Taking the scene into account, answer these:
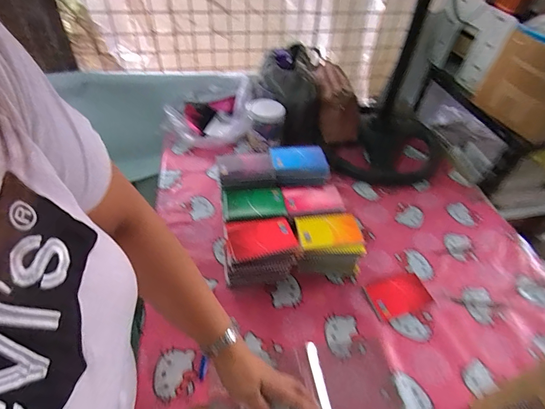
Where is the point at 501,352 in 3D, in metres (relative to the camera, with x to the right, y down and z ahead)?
(0.437, 0.282, 0.625)

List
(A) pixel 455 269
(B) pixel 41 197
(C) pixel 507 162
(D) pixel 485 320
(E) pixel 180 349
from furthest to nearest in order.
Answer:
(C) pixel 507 162 → (A) pixel 455 269 → (D) pixel 485 320 → (E) pixel 180 349 → (B) pixel 41 197

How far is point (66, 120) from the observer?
0.889ft

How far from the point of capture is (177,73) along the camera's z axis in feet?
3.44

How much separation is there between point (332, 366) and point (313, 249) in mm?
219

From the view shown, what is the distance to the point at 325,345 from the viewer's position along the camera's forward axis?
620 millimetres

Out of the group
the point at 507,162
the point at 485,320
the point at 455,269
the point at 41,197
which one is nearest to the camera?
the point at 41,197

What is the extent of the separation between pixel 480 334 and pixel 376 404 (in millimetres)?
274

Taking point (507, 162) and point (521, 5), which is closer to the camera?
point (507, 162)

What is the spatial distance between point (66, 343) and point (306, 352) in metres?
0.47

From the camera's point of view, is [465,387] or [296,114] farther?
[296,114]

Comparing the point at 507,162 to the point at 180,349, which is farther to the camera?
the point at 507,162

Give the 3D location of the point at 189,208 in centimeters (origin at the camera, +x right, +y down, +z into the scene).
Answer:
(-21.2, 1.0, 84.1)

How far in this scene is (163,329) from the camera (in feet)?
2.02

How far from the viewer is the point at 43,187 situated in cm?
23.0

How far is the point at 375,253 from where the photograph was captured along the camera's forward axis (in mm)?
776

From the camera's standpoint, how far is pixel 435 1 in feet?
3.38

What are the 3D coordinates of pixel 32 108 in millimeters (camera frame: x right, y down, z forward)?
(-171, -68, 233)

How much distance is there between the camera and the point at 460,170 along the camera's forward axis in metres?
1.03

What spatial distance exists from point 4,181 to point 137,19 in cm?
91.0

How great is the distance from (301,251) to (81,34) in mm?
881

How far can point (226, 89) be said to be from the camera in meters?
1.03

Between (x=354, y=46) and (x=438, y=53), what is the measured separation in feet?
0.95
